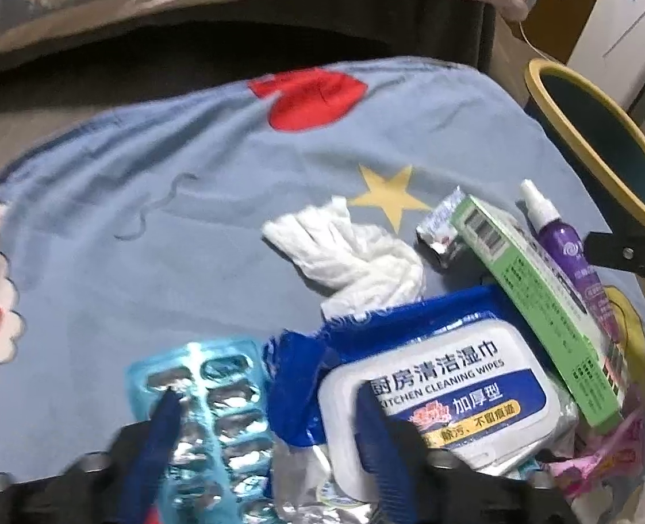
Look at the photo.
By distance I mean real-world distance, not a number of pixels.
Next, the distance between pixel (316, 100) and pixel (386, 494). Answer: The distance separating pixel (316, 100) and pixel (386, 494) is roughly 0.252 meters.
How far away from the viewer does pixel (422, 408) sit? Answer: The camera sees pixel (422, 408) at a depth of 0.123 meters.
Which is at a greater distance from the camera, pixel (316, 100) or pixel (339, 345)? Answer: For pixel (316, 100) versus pixel (339, 345), the deeper object is pixel (316, 100).
Give me the range from the camera to pixel (374, 139). Answer: Measured from the camera, pixel (374, 139) is 0.242 meters away.
